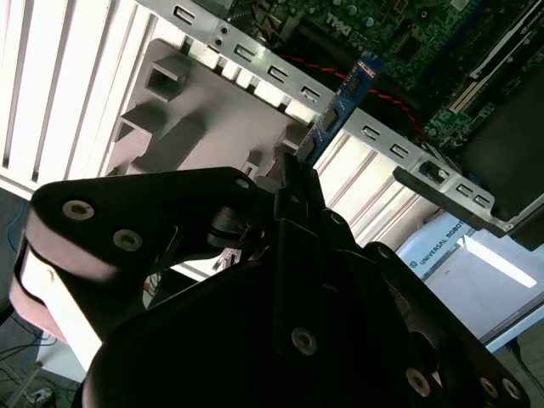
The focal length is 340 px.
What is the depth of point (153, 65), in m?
0.320
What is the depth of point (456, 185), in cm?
21.8
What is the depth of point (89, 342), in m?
0.067
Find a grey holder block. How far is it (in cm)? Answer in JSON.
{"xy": [168, 71], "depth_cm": 32.3}
